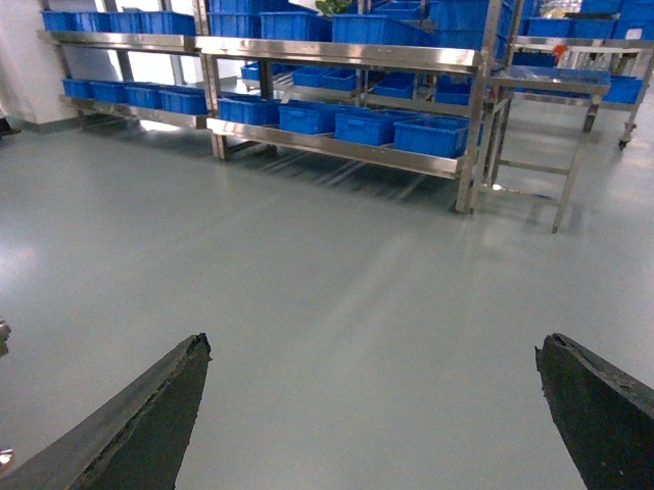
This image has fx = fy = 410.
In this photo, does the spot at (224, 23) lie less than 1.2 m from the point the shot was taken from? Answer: No.
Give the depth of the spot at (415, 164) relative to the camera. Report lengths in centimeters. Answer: Close to 229.1 cm.
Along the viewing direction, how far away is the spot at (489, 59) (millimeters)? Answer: About 1998 mm.
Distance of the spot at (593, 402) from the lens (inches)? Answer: About 3.1 in.
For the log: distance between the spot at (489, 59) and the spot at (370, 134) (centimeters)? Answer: It comes to 74.1 cm.
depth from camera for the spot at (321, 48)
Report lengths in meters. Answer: 2.266 m or so.
